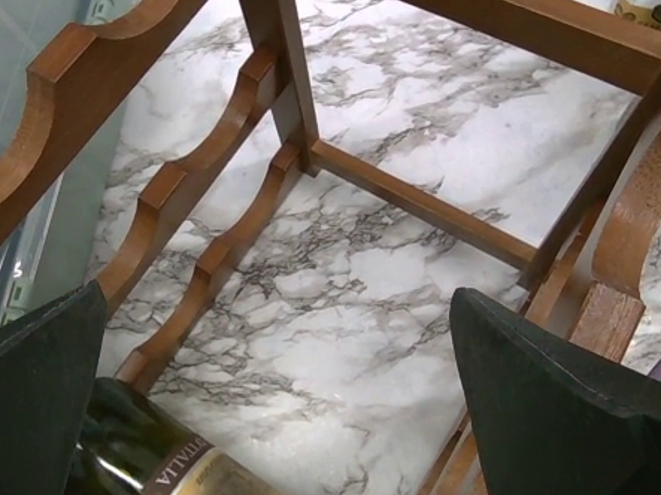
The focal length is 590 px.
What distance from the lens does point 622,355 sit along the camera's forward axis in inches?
6.16

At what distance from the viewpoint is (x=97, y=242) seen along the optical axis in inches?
18.62

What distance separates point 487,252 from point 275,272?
0.521 ft

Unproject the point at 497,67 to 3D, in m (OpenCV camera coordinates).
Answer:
(0.144, -0.156, 0.507)

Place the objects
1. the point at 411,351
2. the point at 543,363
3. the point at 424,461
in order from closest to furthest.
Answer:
the point at 543,363, the point at 424,461, the point at 411,351

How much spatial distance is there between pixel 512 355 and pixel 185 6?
0.211 m

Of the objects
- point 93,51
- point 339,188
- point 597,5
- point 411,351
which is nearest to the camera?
point 93,51

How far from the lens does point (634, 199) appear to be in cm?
19.2

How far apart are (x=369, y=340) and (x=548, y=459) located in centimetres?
33.4

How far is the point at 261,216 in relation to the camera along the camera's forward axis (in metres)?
0.450

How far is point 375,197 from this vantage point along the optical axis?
1.539ft

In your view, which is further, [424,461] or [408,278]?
[408,278]

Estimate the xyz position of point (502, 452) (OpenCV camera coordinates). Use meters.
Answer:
(0.033, 0.040, 0.116)

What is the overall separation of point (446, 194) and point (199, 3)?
267mm

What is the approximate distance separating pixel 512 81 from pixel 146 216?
340mm

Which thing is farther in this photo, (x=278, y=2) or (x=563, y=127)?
(x=563, y=127)

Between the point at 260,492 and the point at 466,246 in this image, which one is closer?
the point at 260,492

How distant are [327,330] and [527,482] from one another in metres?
0.331

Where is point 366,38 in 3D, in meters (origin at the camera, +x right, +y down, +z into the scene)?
(0.032, -0.192, 0.530)

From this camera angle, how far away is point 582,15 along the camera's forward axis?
0.215m

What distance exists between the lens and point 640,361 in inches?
16.08

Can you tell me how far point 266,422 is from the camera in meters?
0.411

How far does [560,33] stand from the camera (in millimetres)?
220
